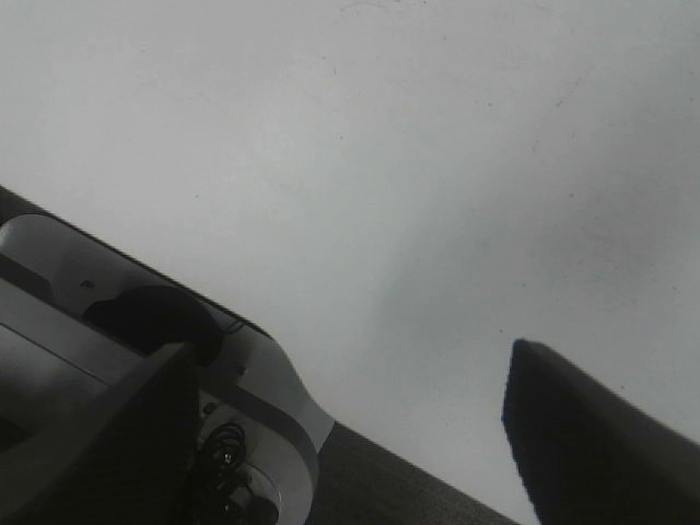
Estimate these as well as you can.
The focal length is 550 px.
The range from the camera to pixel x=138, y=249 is 28.5 cm.
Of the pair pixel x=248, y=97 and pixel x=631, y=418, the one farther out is pixel x=248, y=97.
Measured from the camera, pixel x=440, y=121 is 26.1 cm away.
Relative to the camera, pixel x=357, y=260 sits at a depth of 27.4 cm.
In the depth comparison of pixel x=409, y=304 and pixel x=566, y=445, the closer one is pixel x=566, y=445.
